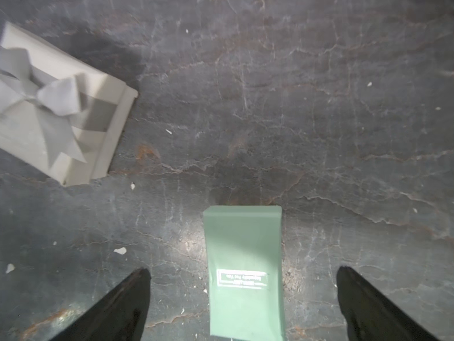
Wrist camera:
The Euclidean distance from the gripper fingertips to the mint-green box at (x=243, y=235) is 1in.
